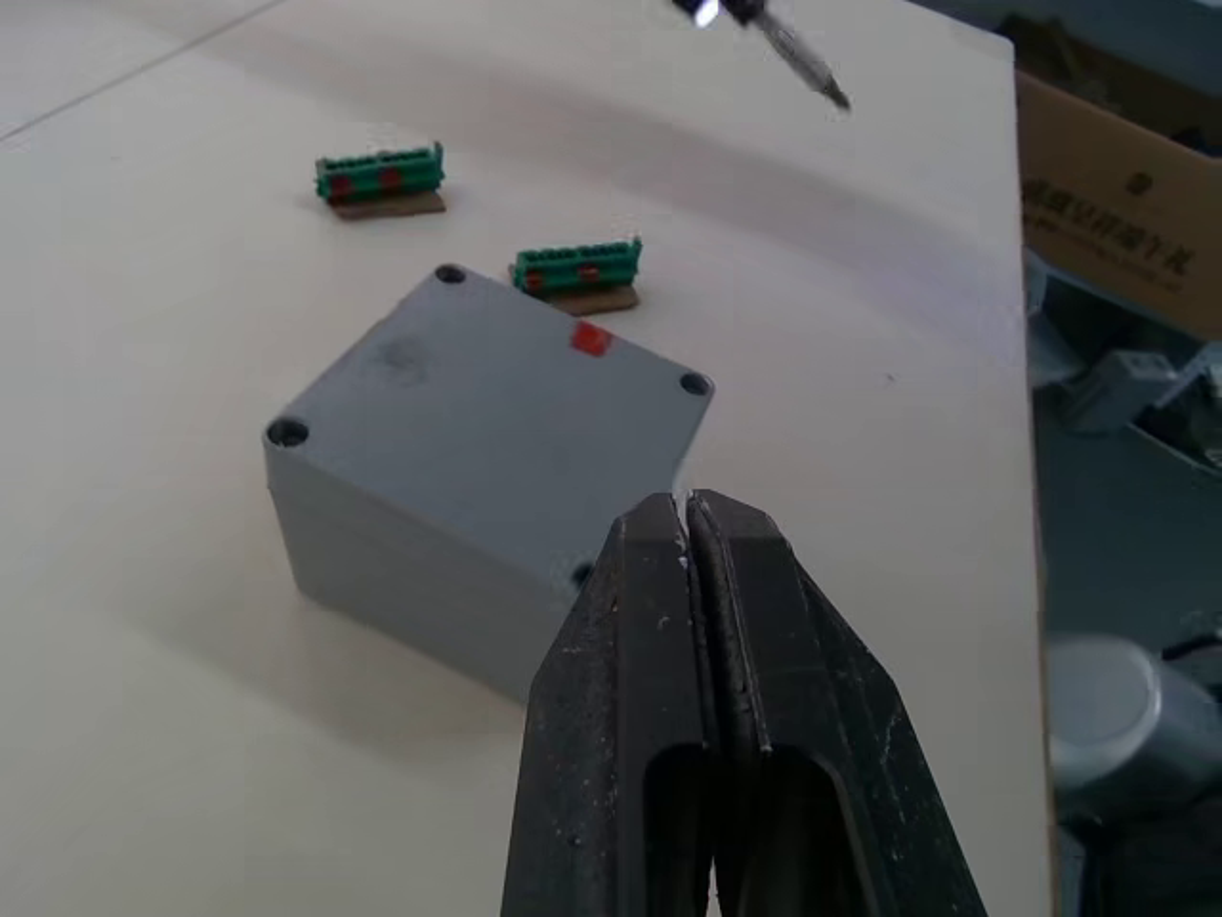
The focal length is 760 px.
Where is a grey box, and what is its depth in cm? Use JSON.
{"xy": [455, 467], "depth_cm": 15.3}
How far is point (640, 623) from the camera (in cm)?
6.8
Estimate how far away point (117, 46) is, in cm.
31.9
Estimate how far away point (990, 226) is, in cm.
38.6
